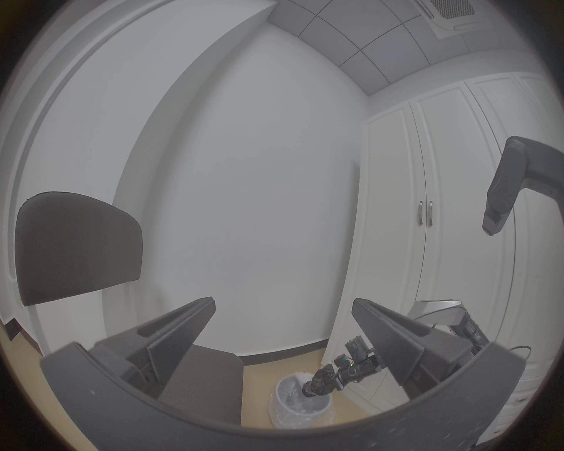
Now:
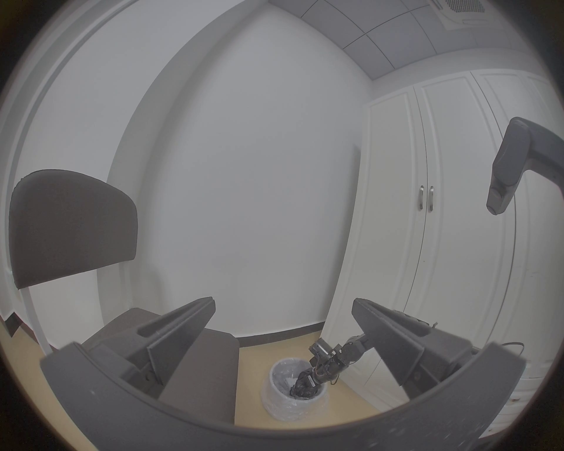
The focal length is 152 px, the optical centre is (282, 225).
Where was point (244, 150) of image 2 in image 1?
[246, 171]
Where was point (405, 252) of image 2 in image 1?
[407, 267]
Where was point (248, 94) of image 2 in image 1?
[250, 116]
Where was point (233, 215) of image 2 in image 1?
[236, 235]
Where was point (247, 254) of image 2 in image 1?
[250, 273]
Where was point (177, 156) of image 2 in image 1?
[182, 177]
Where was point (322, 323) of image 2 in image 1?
[326, 340]
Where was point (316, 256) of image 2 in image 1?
[319, 273]
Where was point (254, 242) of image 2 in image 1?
[257, 261]
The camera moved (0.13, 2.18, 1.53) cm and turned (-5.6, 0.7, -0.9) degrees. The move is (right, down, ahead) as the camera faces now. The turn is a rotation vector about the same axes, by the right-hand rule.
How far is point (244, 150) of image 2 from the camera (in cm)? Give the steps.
Same point in image 1: (246, 171)
Lens distortion: too large to triangulate
Depth: about 70.7 cm
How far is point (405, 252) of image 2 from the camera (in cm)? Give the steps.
Same point in image 1: (407, 267)
Lens distortion: too large to triangulate
Depth: about 54.8 cm
